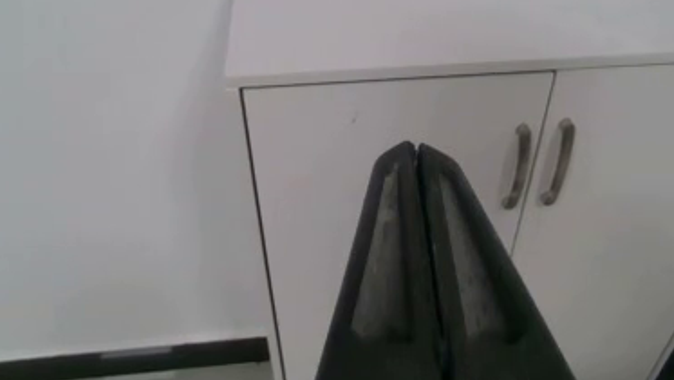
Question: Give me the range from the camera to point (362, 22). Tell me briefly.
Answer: Around 53.2 centimetres.

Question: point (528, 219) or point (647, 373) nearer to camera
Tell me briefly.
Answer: Closer: point (528, 219)

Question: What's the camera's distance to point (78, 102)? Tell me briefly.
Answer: It's roughly 77.4 centimetres from the lens.

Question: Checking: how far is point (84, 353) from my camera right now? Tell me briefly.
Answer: Maybe 111.2 centimetres.

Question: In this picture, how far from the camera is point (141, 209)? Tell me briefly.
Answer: Its depth is about 90.0 centimetres.

